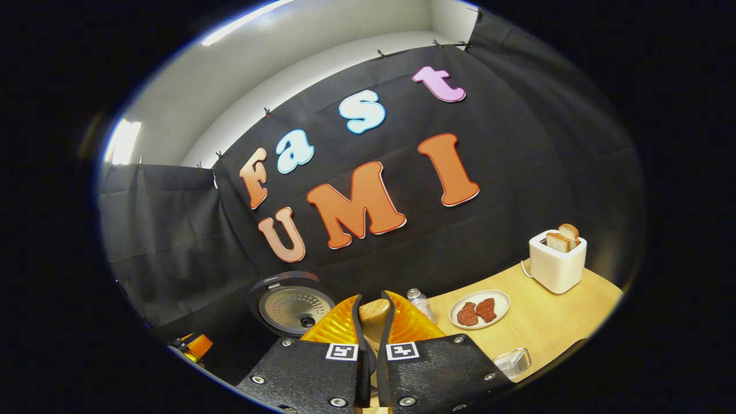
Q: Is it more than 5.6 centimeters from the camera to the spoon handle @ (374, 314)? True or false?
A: true
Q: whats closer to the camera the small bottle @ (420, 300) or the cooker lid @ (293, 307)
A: That's the cooker lid.
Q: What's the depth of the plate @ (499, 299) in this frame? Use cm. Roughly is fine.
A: Somewhere near 42 centimeters.
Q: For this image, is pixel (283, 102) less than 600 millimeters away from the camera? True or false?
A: false
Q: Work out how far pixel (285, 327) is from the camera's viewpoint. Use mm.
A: 335 millimeters, roughly.
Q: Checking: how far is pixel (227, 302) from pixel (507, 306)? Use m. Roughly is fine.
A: I get 1.23 meters.
